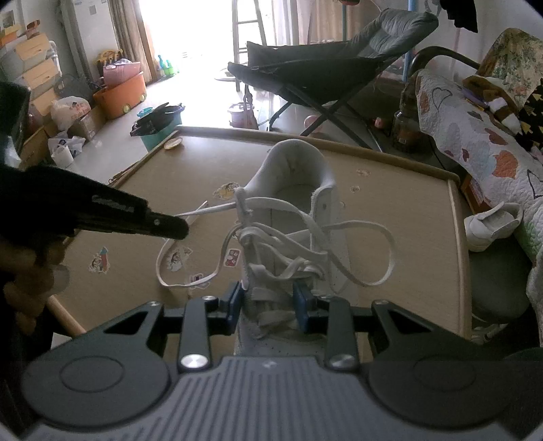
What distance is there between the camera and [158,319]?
0.07 m

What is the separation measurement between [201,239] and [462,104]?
0.97 meters

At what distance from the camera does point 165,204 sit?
301mm

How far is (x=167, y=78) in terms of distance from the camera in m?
2.55

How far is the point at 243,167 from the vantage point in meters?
0.33

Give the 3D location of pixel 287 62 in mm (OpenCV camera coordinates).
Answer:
(63, -547, 703)

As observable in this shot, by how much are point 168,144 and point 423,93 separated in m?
1.05

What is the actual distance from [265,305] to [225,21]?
338.0 cm

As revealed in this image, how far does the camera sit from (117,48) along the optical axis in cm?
191.4

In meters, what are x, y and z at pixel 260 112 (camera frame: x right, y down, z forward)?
(-0.053, -0.736, 1.487)

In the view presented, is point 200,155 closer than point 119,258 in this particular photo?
No

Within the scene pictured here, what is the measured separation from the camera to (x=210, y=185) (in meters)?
0.32

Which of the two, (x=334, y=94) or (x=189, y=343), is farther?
(x=334, y=94)

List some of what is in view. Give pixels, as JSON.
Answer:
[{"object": "shoe", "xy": [292, 217]}]

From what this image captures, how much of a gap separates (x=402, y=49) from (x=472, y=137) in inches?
14.71

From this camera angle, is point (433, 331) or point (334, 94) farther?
point (334, 94)

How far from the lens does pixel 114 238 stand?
0.884ft

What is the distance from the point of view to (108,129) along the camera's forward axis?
1700 millimetres
